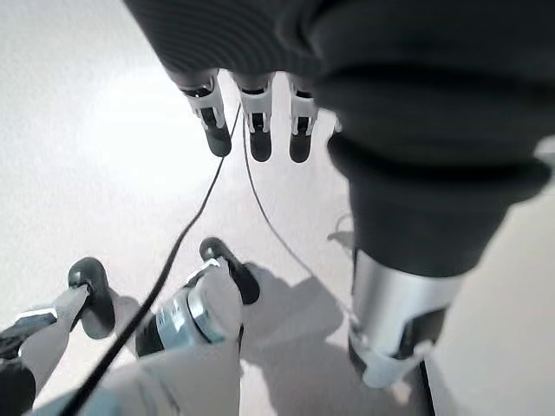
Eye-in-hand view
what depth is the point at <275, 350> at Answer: It's roughly 28.0 inches from the lens.
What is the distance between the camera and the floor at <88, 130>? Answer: 24.6 inches.
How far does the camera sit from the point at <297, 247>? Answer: The depth is 27.3 inches.
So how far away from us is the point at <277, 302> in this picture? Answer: Looks like 27.7 inches.
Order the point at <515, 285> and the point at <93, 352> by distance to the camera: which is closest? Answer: The nearer one is the point at <515, 285>.
